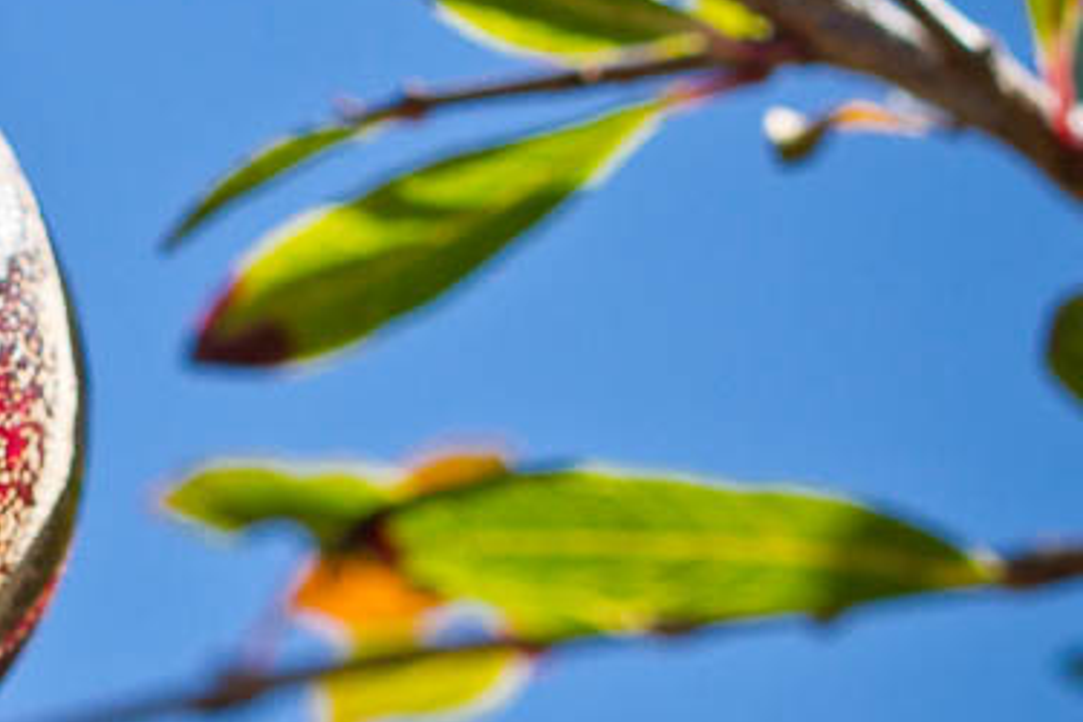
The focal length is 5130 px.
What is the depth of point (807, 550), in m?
0.36
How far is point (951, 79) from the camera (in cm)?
34.4
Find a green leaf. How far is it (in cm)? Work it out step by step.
Position in the image: (662, 550)
Endpoints: (385, 538), (992, 561)
Apparent size = √((992 - 385)² + (561 - 538)²) = 607 px
True size ≈ 4.3 cm
Distance from the camera = focal length · true size / apparent size = 5130 · 4.3 / 607 = 36.3 cm
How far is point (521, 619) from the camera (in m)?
0.37
